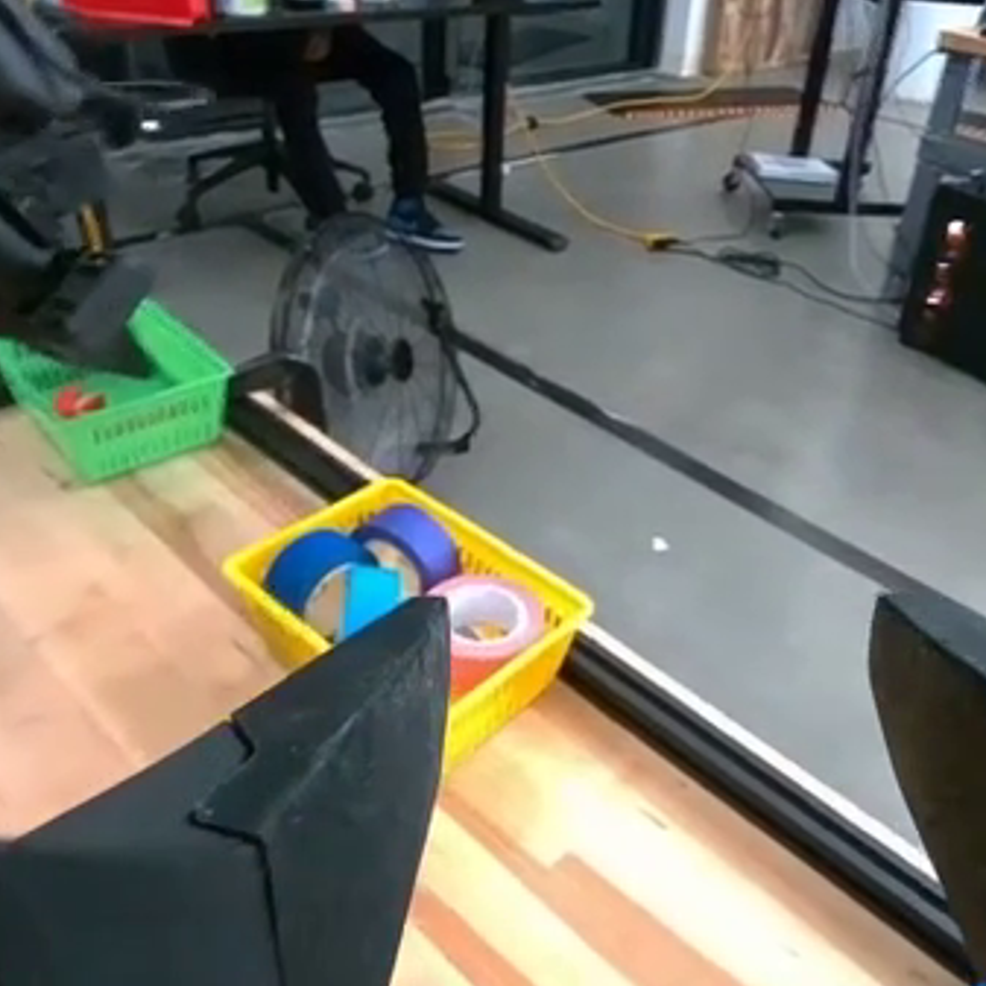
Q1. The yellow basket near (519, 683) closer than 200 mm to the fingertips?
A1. No.

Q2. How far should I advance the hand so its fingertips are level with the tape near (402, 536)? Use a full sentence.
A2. Looking down the gripper's axis, the fingertips are behind the tape near (402, 536) by 13.9 in.

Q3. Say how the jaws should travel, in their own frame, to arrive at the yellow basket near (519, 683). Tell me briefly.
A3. It's 1.7 in left, 7.7 in down and 11.3 in forward.

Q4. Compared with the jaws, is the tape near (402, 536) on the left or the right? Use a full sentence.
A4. Compared with the jaws, the tape near (402, 536) is off to the left.

